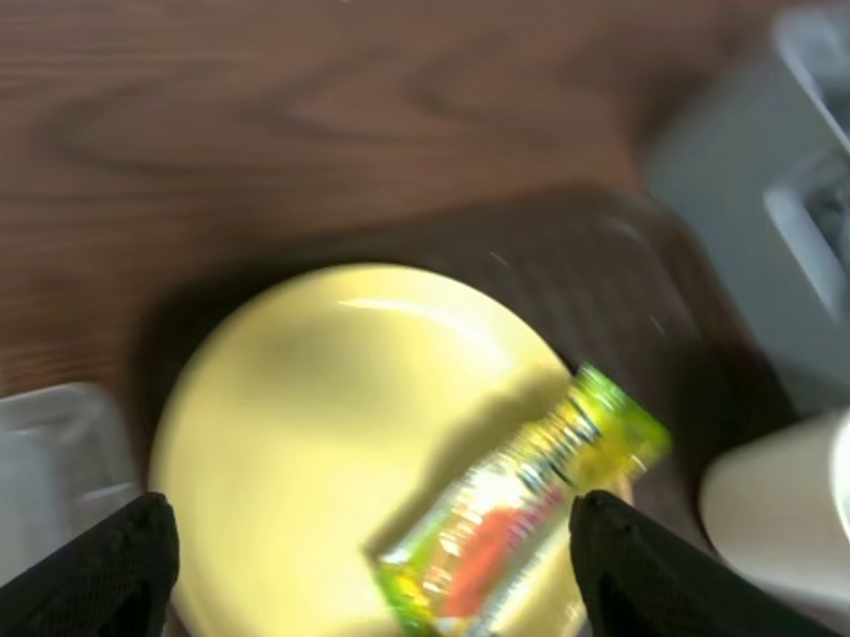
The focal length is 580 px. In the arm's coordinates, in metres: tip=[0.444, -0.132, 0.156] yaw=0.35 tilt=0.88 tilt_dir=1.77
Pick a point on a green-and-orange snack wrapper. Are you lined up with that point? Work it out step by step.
Green-and-orange snack wrapper: at (450, 568)
Where the gripper would land if lowered straight down: (300, 549)
Error right in the picture ~ 0.060 m
Error up in the picture ~ -0.007 m
Picture right, in the arm's axes = (cos(yaw), sin(yaw)) = (cos(0.35), sin(0.35)) = (0.939, 0.343)
Picture up, in the arm's axes = (-sin(yaw), cos(yaw)) = (-0.343, 0.939)
Move = error right * picture right + error up * picture up = 0.060 * (0.939, 0.343) + (-0.007) * (-0.343, 0.939) = (0.059, 0.014) m
Goal = tip + move = (0.444, -0.132) + (0.059, 0.014) = (0.503, -0.118) m
Distance to move = sqrt(0.059**2 + 0.014**2) = 0.061 m
Lined up (within 0.02 m)? 0.061 >= 0.02, so no
